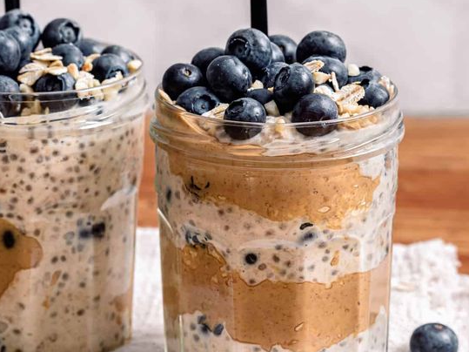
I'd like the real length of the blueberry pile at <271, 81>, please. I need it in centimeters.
7.4

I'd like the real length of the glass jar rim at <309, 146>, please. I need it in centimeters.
8.4

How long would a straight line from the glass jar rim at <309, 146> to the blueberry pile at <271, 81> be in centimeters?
3.3

